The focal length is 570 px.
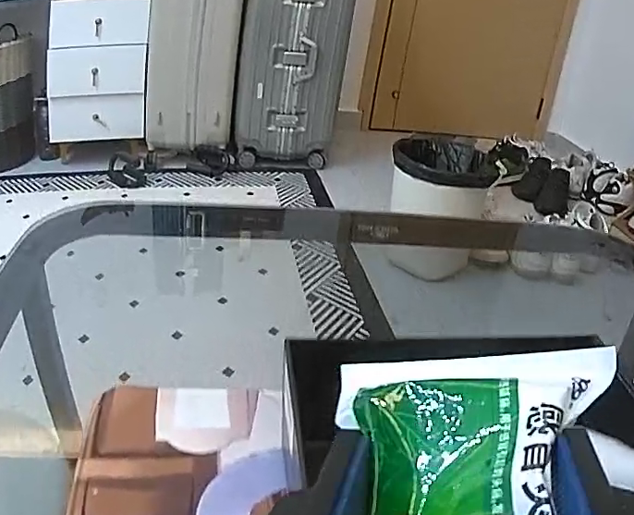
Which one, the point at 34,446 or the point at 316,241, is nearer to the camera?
the point at 34,446

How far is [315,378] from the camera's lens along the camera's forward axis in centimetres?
27.9

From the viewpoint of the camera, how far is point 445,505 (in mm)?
107

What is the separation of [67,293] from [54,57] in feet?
5.104

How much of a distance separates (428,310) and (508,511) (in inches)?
14.73

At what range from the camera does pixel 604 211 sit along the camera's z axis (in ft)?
6.182

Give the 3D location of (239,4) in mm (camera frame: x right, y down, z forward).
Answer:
(-281, -792, 1674)

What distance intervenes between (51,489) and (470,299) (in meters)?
0.378

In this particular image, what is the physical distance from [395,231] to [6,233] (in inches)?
49.80

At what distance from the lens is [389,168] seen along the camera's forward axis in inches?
81.40

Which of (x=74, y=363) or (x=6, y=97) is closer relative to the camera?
(x=74, y=363)

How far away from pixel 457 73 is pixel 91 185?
1.614 m

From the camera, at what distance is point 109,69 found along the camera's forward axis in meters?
1.708

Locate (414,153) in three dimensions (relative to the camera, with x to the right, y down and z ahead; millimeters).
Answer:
(237, -262, 1389)

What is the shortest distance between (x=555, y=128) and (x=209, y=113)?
1.664 m

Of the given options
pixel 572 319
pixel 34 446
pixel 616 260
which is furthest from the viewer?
pixel 616 260

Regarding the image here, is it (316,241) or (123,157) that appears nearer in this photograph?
(316,241)

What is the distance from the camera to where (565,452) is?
0.326ft

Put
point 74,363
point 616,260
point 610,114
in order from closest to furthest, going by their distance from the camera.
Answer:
point 74,363 → point 616,260 → point 610,114

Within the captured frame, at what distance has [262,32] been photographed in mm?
1727

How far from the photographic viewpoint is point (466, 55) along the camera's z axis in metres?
2.366

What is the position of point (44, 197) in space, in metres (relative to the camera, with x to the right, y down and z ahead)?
(-0.855, -0.191, 1.612)

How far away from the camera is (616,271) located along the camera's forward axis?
0.571 metres
